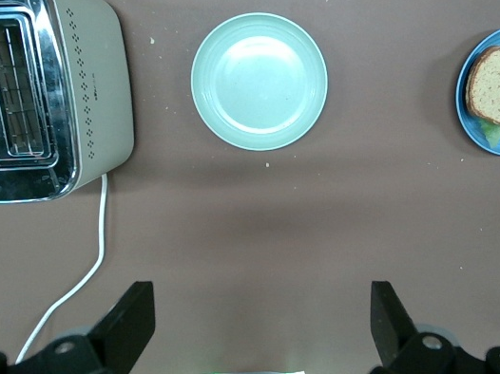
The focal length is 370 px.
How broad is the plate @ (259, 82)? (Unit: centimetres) Approximately 19.8 cm.
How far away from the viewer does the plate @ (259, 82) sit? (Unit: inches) I'd say 21.7 in.
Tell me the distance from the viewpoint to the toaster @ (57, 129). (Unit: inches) Approximately 15.1 in.
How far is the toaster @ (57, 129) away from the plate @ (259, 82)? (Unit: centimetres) About 27.4 cm, straight-line.
